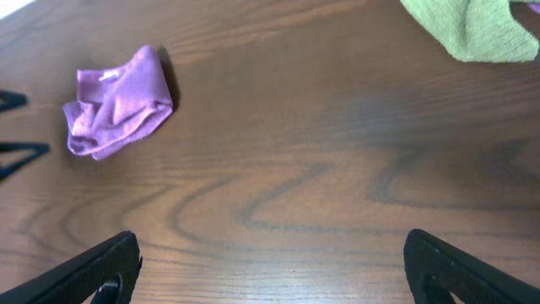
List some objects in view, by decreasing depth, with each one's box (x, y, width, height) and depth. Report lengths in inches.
- purple cloth: [62, 46, 111, 114], 14.0 in
- light green cloth: [401, 0, 138, 62], 9.2 in

